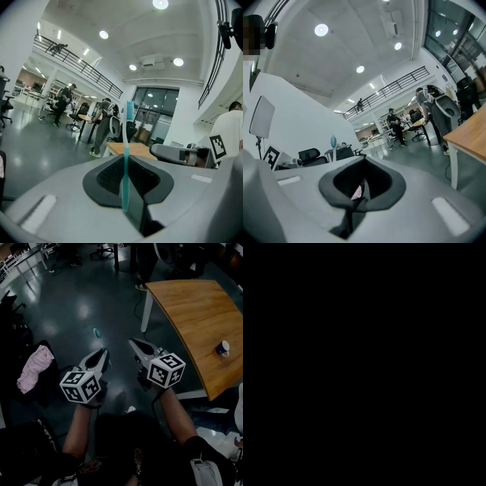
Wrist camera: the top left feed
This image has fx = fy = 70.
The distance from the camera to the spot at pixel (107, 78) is 16.8 ft.
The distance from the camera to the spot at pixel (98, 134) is 5.4 ft.
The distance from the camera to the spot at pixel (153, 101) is 16.3 ft.
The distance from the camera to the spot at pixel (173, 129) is 11.2 ft.
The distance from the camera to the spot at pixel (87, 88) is 15.2 ft.
